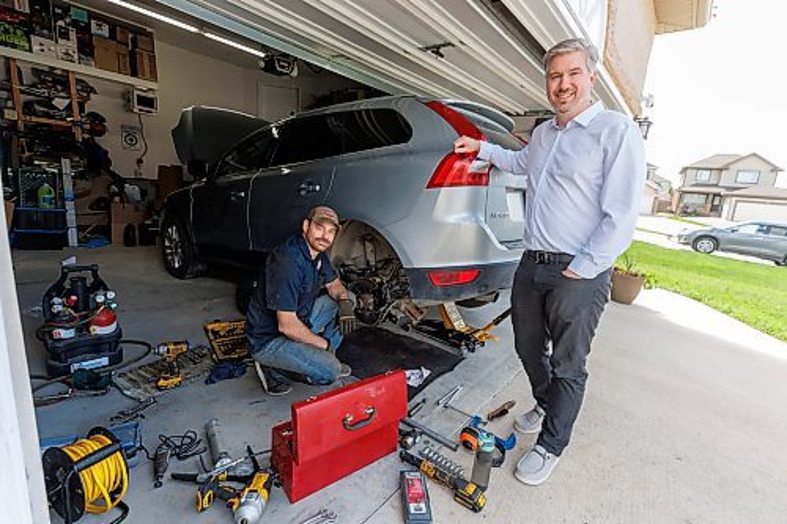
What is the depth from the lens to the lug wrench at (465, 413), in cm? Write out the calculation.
Opposite edges: (447, 401), (483, 425)
Physical size parallel to the image plane ~ 23.6 cm
Apparent size = sqrt((483 - 447)**2 + (425 - 401)**2) = 43 px
Focal length ~ 390 px
Distance from the camera = focal length * physical size / apparent size = 390 * 23.6 / 43 = 214.0 cm
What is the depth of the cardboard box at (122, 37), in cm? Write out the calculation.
Opposite edges: (121, 26), (121, 44)
Physical size parallel to the image plane ~ 29.0 cm
Apparent size = 44 - 26 = 18 px
Distance from the camera = focal length * physical size / apparent size = 390 * 29.0 / 18 = 628.3 cm
